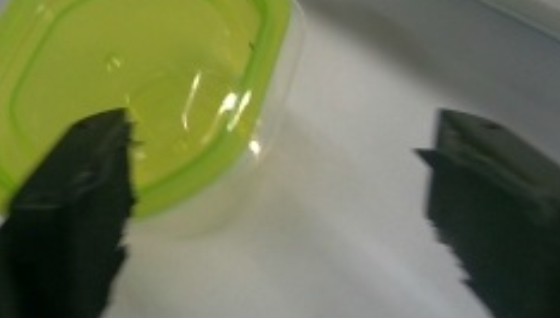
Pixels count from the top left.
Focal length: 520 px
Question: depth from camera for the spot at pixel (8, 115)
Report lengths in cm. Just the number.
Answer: 15.2

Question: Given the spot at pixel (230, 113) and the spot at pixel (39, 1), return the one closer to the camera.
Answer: spot at pixel (230, 113)

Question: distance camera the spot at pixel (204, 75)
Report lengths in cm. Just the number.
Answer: 15.0

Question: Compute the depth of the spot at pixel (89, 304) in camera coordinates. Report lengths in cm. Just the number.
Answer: 7.4

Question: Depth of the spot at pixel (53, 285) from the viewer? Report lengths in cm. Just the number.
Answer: 6.8

